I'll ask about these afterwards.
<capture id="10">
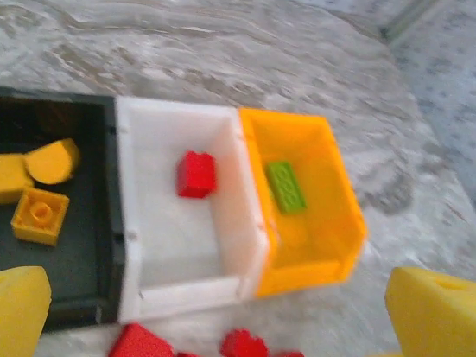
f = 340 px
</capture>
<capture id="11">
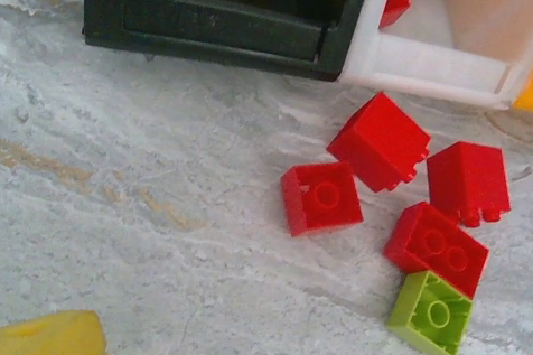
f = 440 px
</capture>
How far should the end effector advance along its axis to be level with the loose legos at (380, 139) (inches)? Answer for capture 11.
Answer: Around 5.6 inches forward.
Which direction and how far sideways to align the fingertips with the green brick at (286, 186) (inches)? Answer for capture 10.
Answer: Just about 3.3 inches to the right.
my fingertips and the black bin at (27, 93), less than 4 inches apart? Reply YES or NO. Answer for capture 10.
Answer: NO
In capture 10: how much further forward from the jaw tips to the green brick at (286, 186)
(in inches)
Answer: 11.3 inches.
